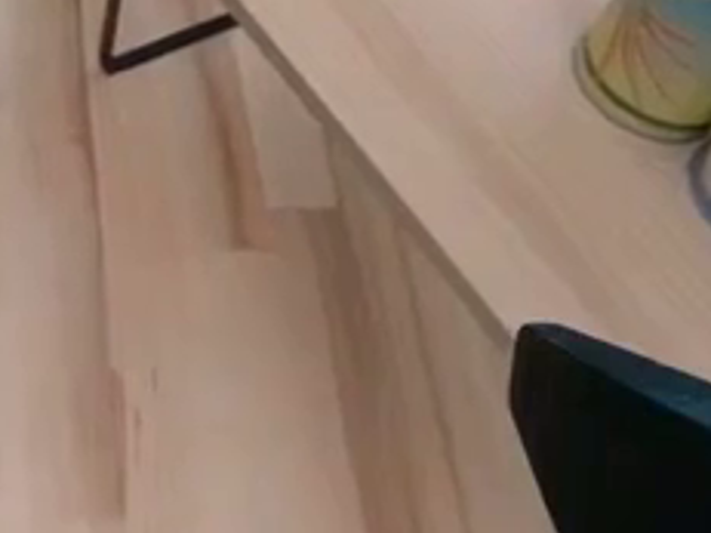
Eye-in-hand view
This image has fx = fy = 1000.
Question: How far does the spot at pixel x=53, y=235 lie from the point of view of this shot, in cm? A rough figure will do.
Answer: Approx. 51 centimetres.

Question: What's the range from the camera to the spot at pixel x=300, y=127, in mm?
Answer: Approx. 596 millimetres.

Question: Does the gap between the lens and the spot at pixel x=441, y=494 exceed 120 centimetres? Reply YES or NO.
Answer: NO.

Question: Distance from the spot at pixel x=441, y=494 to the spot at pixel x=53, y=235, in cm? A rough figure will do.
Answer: Approx. 23 centimetres.

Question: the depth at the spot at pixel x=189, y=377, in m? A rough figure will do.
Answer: Approx. 0.50 metres.

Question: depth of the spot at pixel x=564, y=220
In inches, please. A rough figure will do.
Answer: Approx. 17 inches.

